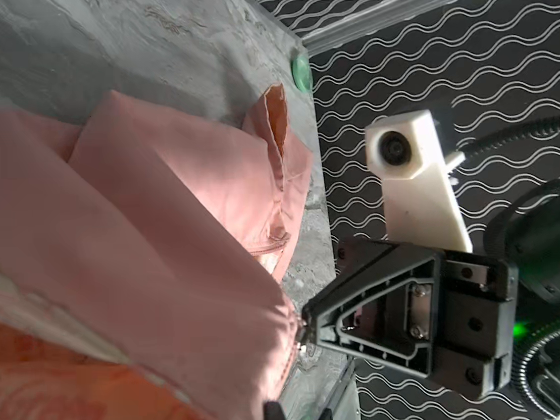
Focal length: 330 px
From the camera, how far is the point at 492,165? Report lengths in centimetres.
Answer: I'd estimate 70.6cm.
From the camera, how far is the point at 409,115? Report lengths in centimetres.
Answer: I'd estimate 19.9cm.
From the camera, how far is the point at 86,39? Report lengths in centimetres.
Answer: I'd estimate 29.0cm.
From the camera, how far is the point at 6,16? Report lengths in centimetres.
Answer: I'd estimate 23.4cm.
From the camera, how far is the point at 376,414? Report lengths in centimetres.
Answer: I'd estimate 81.8cm.
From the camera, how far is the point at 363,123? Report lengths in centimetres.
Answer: I'd estimate 80.7cm.
